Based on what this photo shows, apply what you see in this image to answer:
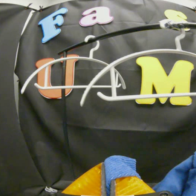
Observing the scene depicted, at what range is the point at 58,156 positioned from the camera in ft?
2.48

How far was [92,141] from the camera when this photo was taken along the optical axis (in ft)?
2.17

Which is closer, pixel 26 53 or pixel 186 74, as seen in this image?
pixel 186 74

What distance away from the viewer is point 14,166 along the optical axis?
0.60 metres

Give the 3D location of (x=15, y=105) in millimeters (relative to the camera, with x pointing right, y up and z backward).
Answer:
(-574, -40, -701)

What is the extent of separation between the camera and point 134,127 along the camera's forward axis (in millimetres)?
613

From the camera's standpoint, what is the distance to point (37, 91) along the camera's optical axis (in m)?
0.69

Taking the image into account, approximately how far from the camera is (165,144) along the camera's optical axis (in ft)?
1.95

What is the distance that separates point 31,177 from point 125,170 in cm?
107.4

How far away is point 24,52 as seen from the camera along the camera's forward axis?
27.30 inches

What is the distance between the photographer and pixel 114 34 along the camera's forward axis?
0.872 feet

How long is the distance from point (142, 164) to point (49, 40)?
1114 millimetres

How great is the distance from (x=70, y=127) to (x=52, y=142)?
8.54 inches

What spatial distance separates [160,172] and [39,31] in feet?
4.82

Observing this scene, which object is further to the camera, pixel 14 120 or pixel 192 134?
pixel 14 120

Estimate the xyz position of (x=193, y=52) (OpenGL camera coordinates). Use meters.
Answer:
(0.582, 0.357, -0.528)
